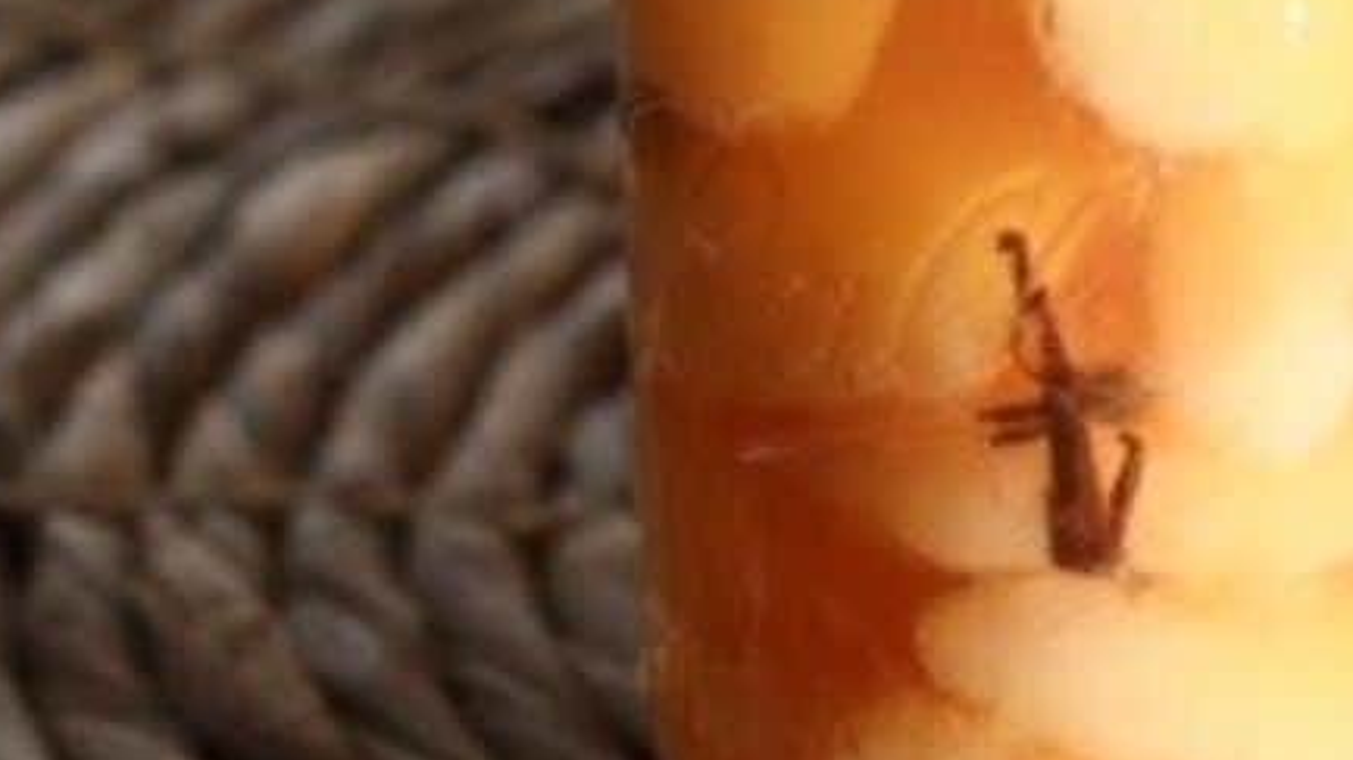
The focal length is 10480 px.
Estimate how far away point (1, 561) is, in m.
0.86
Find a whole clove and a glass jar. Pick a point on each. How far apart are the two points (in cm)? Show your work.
Whole clove: at (1067, 423), depth ≈ 75.7 cm
Glass jar: at (1154, 123), depth ≈ 74.9 cm
Gap in the image plane ≈ 2.3 cm
Depth gap = 75.7 − 74.9 = 0.8 cm
Straight-line distance = √(gap in the image plane² + depth gap²) = √(2.3² + 0.8²) = 2.4 cm
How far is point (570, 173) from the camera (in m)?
0.93
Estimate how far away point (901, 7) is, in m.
0.75
